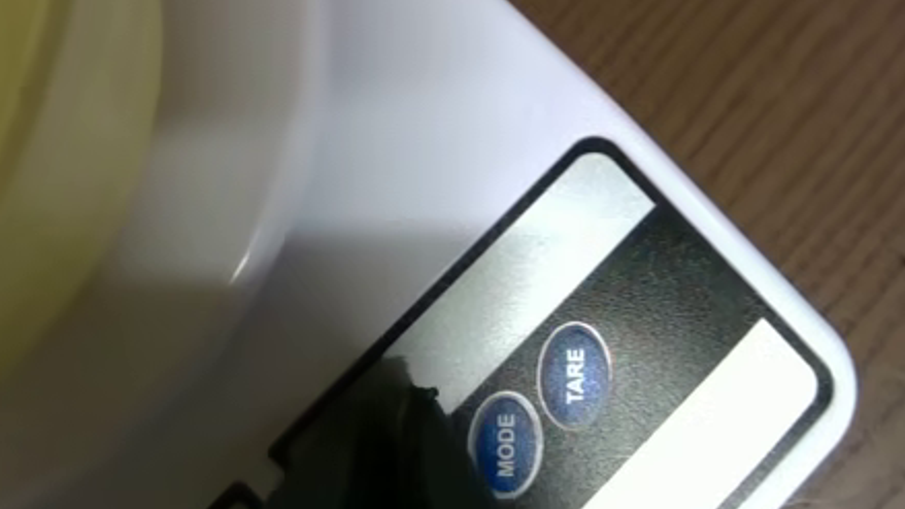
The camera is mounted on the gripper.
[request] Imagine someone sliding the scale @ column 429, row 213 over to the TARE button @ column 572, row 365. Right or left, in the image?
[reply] right
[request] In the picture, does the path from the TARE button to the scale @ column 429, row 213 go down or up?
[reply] up
